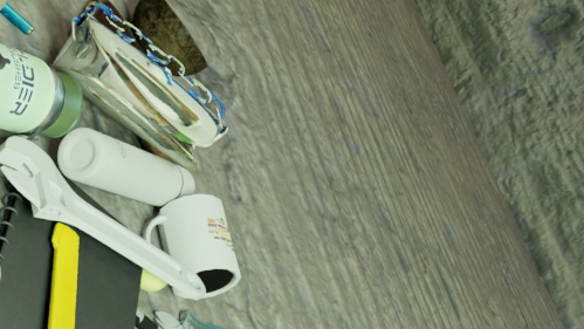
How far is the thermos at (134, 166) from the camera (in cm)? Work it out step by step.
Edge pixels: (60, 141), (189, 194)
True size across the line of sight ≈ 14.7 cm
Size in pixels = √((189 - 60)² + (194 - 141)²) = 139 px
Focal length ≈ 1070 px
Distance = focal length × true size / size in pixels = 1070 × 14.7 / 139 = 113.2 cm
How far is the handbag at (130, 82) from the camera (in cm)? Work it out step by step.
Edge pixels: (72, 21), (215, 142)
True size across the line of sight ≈ 19.3 cm
Size in pixels = √((215 - 72)² + (142 - 21)²) = 187 px
Distance = focal length × true size / size in pixels = 1070 × 19.3 / 187 = 110.4 cm
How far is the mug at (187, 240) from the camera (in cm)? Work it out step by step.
Edge pixels: (177, 198), (204, 297)
True size across the line of sight ≈ 11.1 cm
Size in pixels = √((204 - 177)² + (297 - 198)²) = 103 px
Distance = focal length × true size / size in pixels = 1070 × 11.1 / 103 = 115.3 cm
